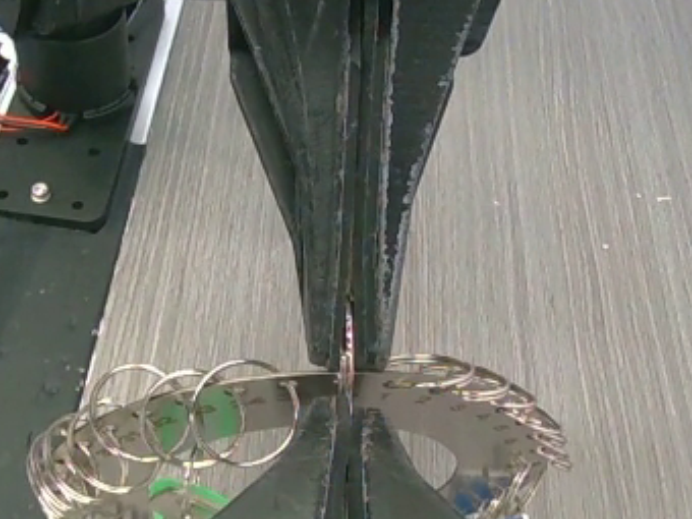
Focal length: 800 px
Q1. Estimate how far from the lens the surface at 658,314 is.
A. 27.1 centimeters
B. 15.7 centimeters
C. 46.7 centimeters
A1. C

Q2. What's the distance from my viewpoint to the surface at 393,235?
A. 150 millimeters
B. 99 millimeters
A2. A

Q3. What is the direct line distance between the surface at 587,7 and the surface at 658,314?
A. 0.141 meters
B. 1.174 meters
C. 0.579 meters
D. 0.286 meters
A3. D

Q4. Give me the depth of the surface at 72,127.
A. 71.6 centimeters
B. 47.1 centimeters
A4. B

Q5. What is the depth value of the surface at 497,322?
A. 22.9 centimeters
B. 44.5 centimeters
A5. B

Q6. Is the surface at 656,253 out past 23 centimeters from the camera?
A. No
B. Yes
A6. B

